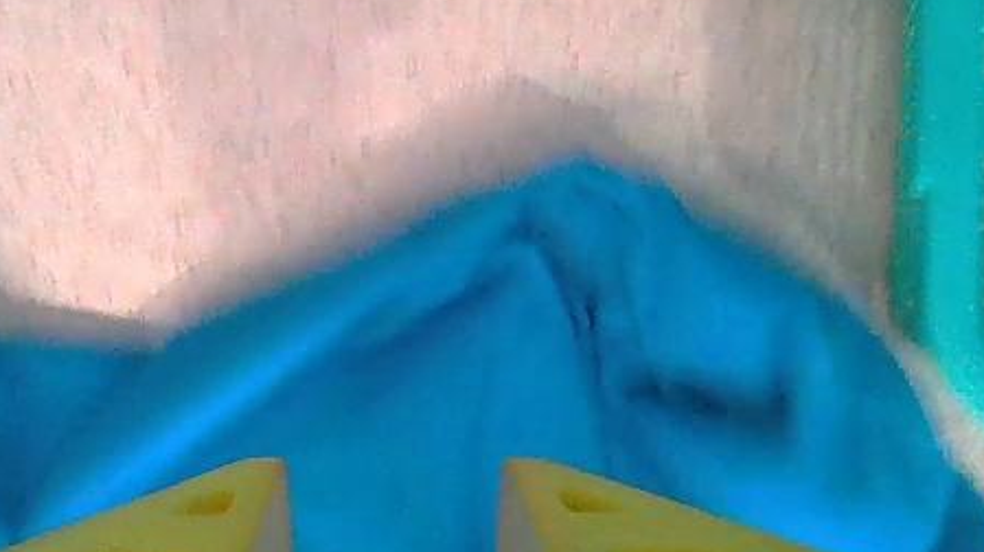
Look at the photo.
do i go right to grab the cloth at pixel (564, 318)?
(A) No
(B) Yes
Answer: (B)
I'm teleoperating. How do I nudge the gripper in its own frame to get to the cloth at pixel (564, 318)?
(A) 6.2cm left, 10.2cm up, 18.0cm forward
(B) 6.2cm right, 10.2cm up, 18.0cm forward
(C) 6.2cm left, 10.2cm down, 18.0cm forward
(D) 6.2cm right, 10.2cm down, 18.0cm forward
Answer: (D)
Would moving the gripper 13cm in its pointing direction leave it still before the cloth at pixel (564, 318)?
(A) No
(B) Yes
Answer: (B)
